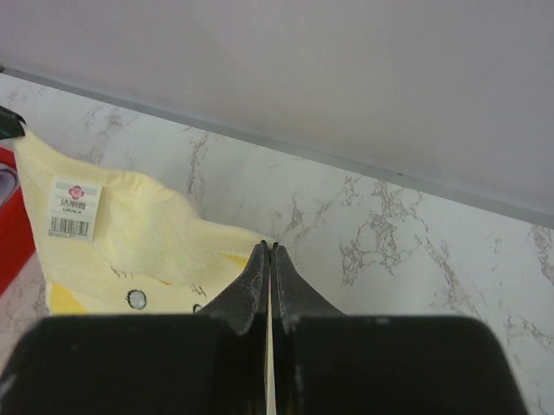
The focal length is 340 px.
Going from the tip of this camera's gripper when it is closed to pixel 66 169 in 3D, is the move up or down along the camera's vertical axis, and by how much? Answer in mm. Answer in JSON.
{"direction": "up", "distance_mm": 46}

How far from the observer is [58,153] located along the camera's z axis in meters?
0.216

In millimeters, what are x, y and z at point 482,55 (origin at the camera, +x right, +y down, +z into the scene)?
(158, -117, 256)

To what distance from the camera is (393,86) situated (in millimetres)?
314

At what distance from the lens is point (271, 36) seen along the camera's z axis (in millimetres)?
323

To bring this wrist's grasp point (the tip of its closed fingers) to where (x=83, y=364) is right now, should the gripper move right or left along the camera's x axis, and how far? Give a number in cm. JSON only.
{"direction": "left", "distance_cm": 1.6}

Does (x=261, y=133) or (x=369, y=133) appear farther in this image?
(x=261, y=133)

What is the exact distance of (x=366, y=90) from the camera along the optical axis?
330 mm

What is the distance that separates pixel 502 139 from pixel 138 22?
0.404 m

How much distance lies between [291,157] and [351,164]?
78 mm

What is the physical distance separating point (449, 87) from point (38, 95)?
25.30 inches

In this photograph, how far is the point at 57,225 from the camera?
8.80 inches

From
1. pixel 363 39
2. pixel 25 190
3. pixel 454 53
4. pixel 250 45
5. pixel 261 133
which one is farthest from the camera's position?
pixel 261 133

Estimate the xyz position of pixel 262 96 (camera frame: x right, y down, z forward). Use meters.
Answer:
(-0.015, -0.134, 0.405)

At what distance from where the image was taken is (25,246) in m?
0.415

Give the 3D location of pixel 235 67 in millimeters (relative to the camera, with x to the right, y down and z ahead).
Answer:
(-45, -159, 381)

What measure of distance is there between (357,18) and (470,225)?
0.247 meters

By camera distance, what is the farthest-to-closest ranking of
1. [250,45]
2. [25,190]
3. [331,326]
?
[250,45], [25,190], [331,326]

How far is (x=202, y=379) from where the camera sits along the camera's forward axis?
0.031 m

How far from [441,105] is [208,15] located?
0.791 ft

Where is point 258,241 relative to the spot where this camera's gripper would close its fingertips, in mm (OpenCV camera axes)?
(-6, -6, 3)

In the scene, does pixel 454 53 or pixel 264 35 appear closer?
pixel 454 53

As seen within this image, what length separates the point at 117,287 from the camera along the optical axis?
237mm

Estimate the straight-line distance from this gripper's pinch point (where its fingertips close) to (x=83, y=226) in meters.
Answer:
0.147

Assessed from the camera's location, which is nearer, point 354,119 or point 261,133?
point 354,119

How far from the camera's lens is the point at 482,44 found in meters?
0.248

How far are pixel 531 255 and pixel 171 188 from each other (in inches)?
16.64
